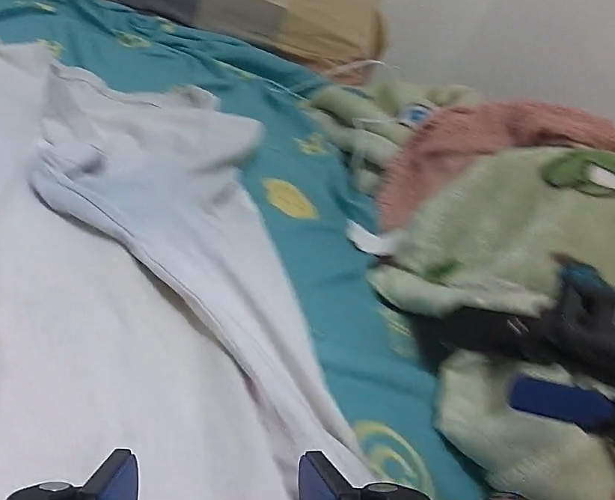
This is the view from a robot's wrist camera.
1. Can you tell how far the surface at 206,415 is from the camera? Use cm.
28.4
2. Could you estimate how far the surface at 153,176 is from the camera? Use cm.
45.0
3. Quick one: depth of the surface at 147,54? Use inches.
28.9
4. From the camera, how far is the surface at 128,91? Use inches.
23.7
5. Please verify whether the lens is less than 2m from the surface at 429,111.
Yep
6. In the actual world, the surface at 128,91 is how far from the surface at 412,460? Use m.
0.490
